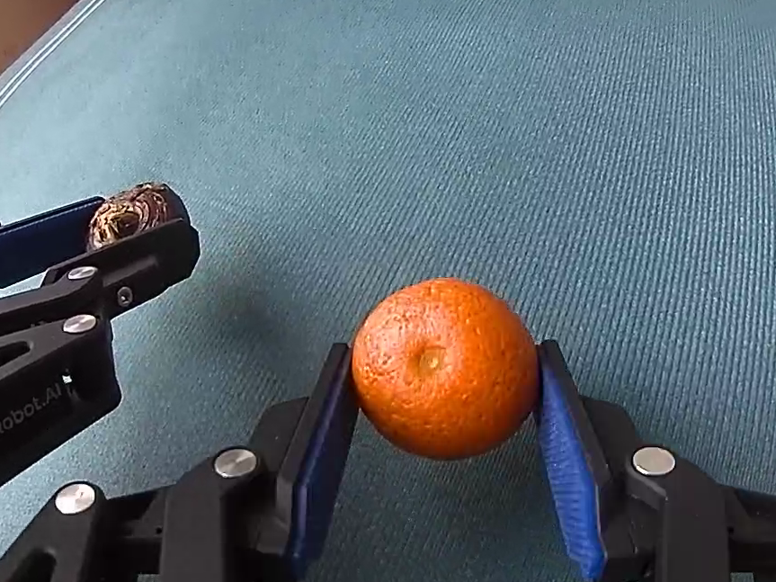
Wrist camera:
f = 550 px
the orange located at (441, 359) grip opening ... 3.5 centimeters.
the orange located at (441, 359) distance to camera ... 9.8 centimeters.
